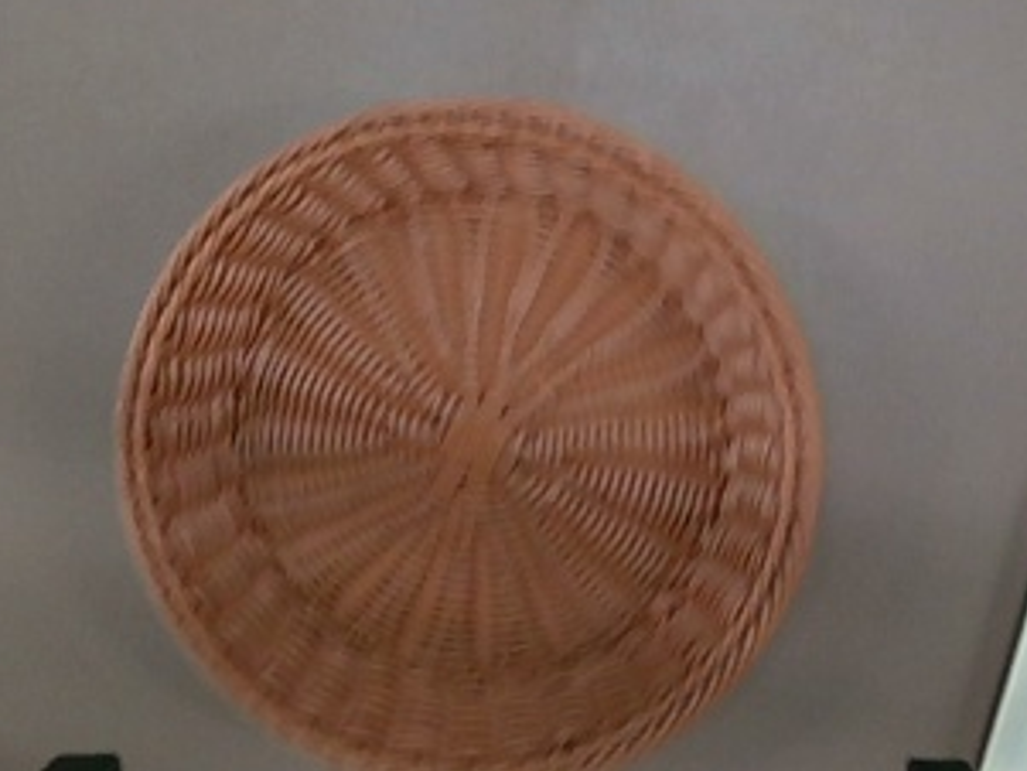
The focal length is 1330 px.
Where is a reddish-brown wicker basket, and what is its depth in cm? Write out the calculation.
Position in the image: (472, 404)
Endpoints: (121, 446), (820, 446)
Span in the image = 820 - 121 = 699 px
Physical span ≈ 29.1 cm
Distance from the camera = focal length · physical span / span in the image = 1330 · 29.1 / 699 = 55.4 cm
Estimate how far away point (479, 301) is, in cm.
58.3
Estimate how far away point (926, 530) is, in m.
0.607
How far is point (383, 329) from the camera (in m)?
0.586
